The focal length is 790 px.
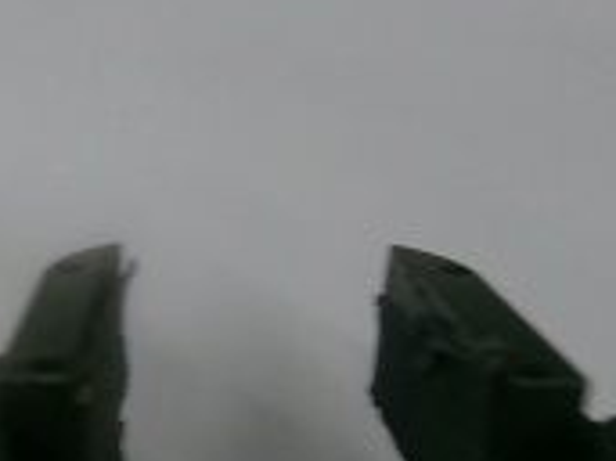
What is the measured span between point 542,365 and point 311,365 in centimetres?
8.2

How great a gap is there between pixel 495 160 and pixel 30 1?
129 millimetres

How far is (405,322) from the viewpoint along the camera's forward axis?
94mm

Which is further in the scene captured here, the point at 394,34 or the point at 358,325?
the point at 394,34

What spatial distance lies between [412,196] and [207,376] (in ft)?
0.23

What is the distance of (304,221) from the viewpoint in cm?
17.9

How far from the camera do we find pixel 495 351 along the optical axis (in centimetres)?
7.8

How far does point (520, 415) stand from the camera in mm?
75

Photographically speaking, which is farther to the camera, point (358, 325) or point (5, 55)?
point (5, 55)

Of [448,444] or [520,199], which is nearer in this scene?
[448,444]

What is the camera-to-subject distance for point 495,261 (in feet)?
0.60

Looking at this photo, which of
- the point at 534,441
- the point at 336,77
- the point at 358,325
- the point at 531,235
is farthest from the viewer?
the point at 336,77

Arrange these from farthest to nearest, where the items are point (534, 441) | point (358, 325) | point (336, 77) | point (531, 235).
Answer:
point (336, 77) → point (531, 235) → point (358, 325) → point (534, 441)

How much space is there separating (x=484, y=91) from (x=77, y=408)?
0.565ft

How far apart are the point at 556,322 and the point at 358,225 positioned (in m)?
0.05

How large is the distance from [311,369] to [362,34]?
0.11 m

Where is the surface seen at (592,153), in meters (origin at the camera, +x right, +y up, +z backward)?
(0.069, 0.019, -0.211)

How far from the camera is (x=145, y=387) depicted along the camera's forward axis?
0.14 meters

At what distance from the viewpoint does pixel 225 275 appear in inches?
6.49

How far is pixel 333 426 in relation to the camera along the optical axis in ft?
0.49

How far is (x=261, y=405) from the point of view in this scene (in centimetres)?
14.8

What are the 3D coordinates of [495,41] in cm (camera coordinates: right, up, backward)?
(5.1, 5.2, -23.4)

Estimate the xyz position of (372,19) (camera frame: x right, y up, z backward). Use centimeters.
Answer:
(1.7, 5.9, -23.0)
